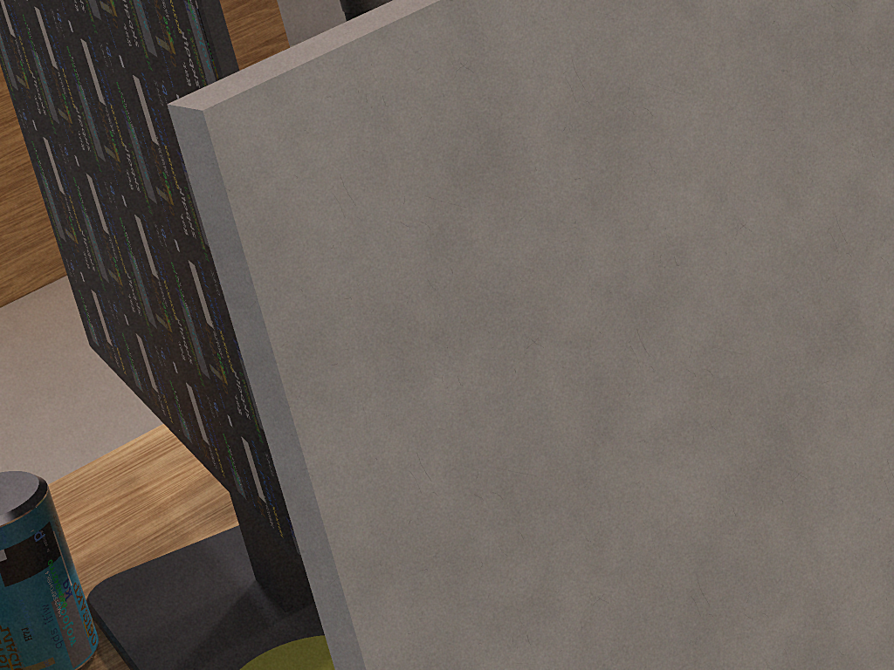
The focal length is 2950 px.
Question: closer to camera: the point at column 300, row 648 or the monitor @ column 157, row 310? Answer in a sentence.
Answer: In the comparison between the point at column 300, row 648 and the monitor @ column 157, row 310, the closer to the camera is the point at column 300, row 648.

Question: Would the point at column 92, row 653 be farther from the viewpoint than the point at column 402, row 400? Answer yes or no.
Answer: Yes.

Question: What's the straight distance from the point at column 892, row 218 over to the point at column 25, row 522 in centimeters? Answer in a sentence.
Answer: A straight line from the point at column 892, row 218 to the point at column 25, row 522 would be 72cm long.

